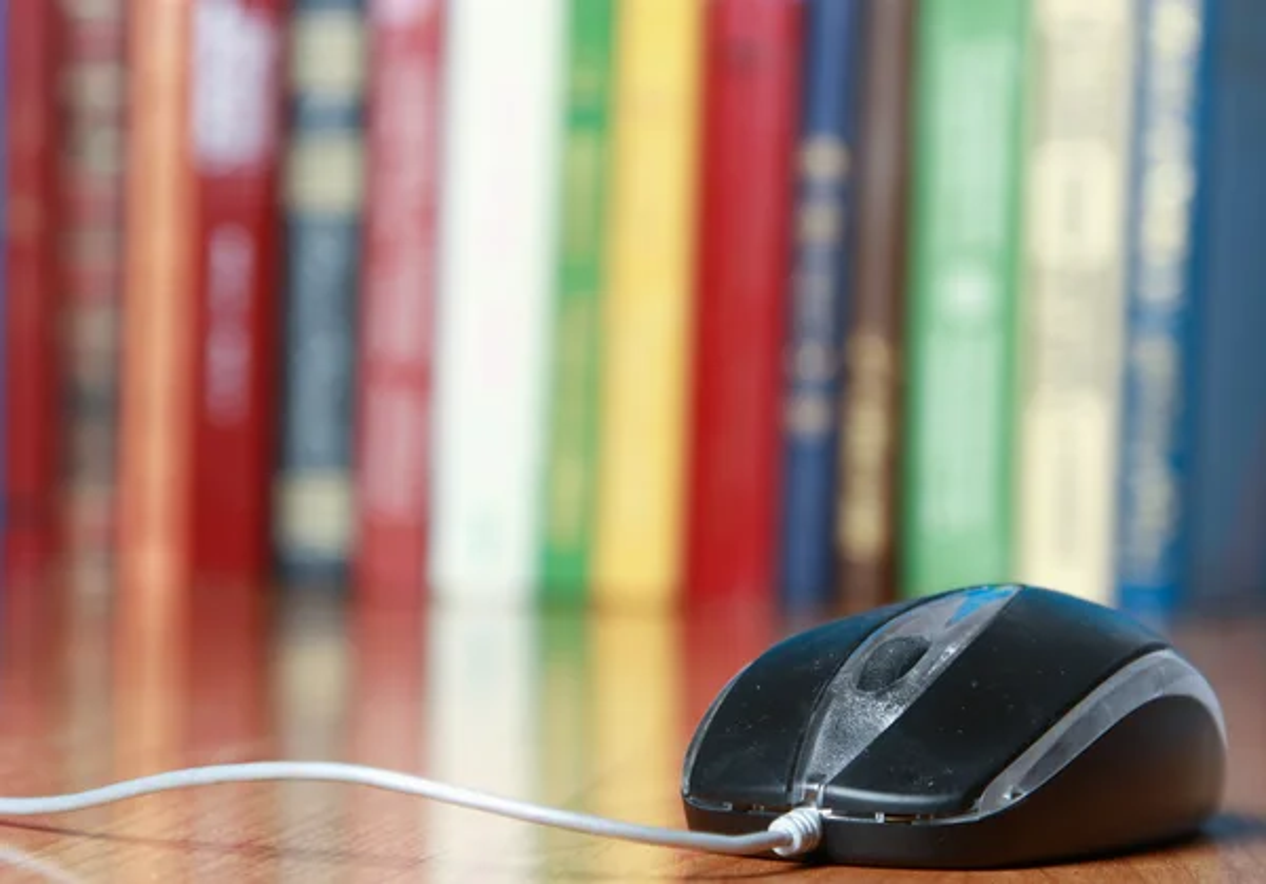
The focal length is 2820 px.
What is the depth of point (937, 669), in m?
0.48
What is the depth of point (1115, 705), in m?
0.48
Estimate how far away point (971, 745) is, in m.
0.47
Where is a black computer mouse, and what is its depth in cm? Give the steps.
Location: (965, 733)
Endpoints: (691, 745), (1222, 728)
Span in pixels = sqrt((1222 - 691)^2 + (745 - 728)^2) = 531 px
Real span ≈ 9.0 cm
Distance = focal length * real span / span in pixels = 2820 * 9.0 / 531 = 47.8 cm
